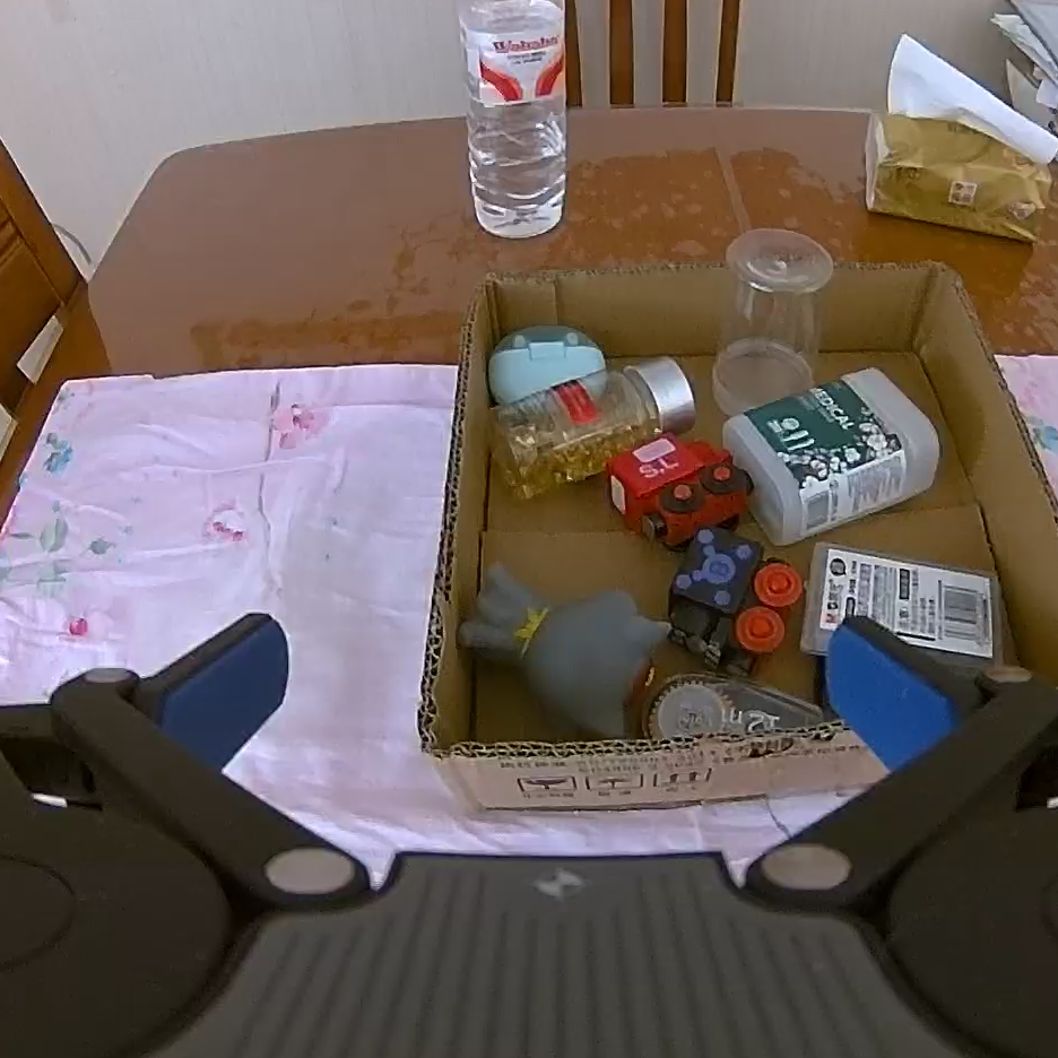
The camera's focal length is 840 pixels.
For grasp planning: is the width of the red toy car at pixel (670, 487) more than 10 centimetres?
No.

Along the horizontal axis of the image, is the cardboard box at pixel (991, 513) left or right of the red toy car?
right

